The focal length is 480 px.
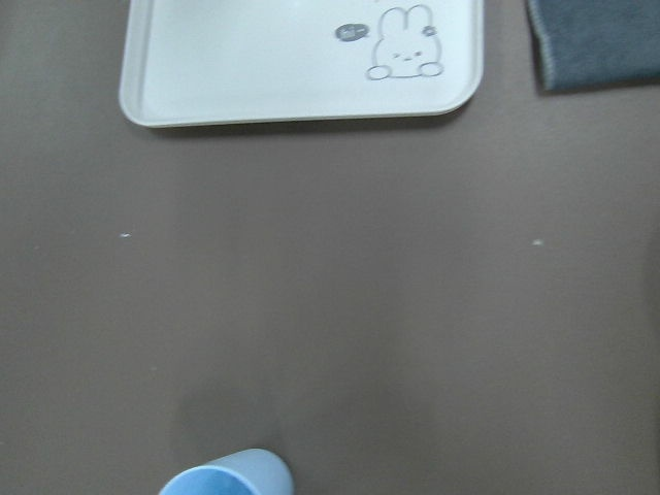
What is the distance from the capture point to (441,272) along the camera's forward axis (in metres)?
0.357

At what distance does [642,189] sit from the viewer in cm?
34.0

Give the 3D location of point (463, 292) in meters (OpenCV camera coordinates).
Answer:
(0.098, 0.034, 0.352)

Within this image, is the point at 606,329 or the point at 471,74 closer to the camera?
the point at 606,329

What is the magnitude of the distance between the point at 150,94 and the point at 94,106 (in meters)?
0.058

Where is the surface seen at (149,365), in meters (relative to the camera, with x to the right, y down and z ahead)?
(-0.149, 0.098, 0.391)

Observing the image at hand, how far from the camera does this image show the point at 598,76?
34.6 centimetres

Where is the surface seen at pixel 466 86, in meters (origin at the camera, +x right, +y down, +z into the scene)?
(0.105, -0.124, 0.371)

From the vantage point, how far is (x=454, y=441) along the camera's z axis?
33.7 cm

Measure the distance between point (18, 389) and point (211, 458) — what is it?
0.615ft

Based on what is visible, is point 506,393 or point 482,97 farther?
point 482,97

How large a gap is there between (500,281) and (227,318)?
213mm

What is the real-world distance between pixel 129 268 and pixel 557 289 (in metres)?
0.341

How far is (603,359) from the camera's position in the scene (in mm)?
327

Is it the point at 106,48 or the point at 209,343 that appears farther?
the point at 106,48

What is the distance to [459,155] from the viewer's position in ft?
1.210

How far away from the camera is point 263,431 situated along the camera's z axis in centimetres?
36.4

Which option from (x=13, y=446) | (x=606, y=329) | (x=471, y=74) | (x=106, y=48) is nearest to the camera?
(x=606, y=329)

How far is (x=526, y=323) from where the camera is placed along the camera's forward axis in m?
0.341

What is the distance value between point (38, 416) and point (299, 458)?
22.9cm

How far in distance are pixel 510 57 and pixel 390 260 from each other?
0.186 m

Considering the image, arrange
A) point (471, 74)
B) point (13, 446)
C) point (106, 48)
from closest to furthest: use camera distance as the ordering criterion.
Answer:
point (471, 74) → point (13, 446) → point (106, 48)

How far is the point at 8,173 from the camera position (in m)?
0.448
